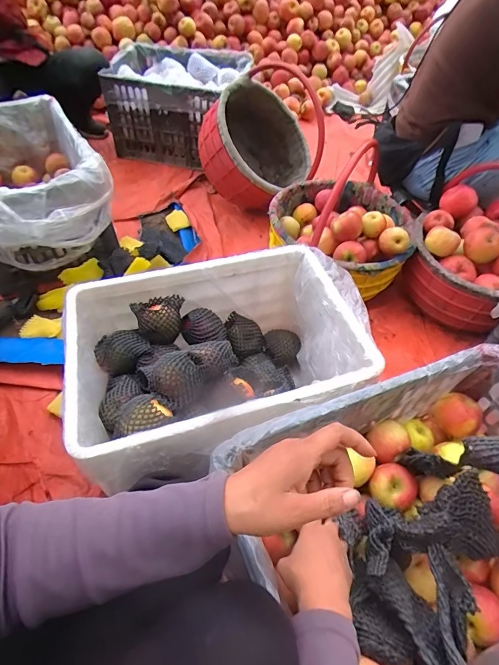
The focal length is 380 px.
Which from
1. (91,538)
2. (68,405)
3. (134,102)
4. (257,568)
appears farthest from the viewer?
(134,102)

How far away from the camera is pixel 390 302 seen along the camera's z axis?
110.7cm

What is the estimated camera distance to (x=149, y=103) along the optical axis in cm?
141.0

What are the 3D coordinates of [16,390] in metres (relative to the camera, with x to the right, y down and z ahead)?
(-0.551, 0.138, 0.900)

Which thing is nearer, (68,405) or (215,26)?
(68,405)

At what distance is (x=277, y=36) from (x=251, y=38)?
16.4 centimetres

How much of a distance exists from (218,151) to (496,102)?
2.481ft

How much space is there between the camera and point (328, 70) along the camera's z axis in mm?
2137

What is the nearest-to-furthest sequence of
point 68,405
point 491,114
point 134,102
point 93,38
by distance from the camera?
point 68,405
point 491,114
point 134,102
point 93,38

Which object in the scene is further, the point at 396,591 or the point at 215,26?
the point at 215,26

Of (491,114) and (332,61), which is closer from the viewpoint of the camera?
(491,114)

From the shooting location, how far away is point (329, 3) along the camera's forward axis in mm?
2160

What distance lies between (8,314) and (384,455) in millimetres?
958

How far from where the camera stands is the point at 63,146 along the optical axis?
1131 mm

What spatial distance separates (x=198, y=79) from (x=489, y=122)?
1216 mm

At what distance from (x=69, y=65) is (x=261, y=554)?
165.1 centimetres

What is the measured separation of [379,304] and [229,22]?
1940 mm

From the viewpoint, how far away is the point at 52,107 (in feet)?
3.76

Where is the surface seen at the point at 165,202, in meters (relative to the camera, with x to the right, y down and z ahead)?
(-0.306, -0.471, 1.383)

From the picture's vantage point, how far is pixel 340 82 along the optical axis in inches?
85.99

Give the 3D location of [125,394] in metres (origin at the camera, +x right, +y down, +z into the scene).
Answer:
(-0.211, 0.106, 0.650)

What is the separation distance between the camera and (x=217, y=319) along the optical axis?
0.83 meters

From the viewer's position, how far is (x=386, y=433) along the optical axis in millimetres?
622
